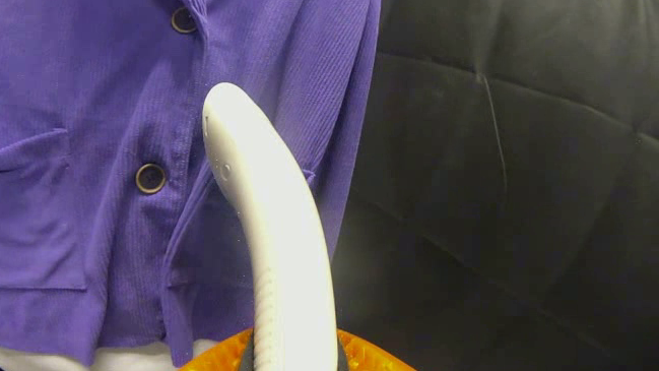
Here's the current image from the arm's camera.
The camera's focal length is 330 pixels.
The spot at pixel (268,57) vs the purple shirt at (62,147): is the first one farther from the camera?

Yes

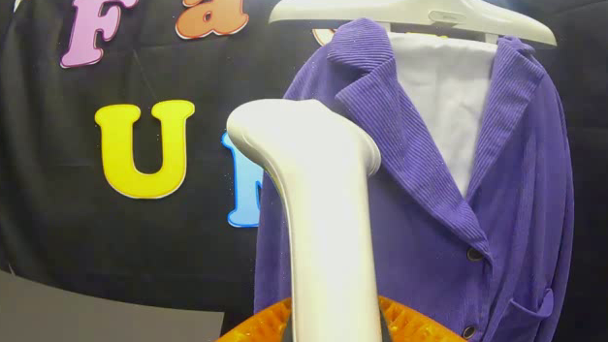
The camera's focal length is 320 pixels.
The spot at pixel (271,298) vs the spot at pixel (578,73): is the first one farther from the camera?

No

